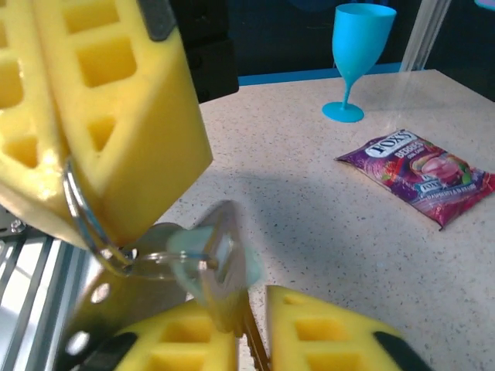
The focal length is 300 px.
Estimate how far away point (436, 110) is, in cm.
56.3
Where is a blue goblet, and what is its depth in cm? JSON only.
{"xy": [358, 47], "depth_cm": 44.2}
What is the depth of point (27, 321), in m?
0.266
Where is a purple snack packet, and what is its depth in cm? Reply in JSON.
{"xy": [421, 174], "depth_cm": 37.5}
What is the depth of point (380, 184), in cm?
39.9
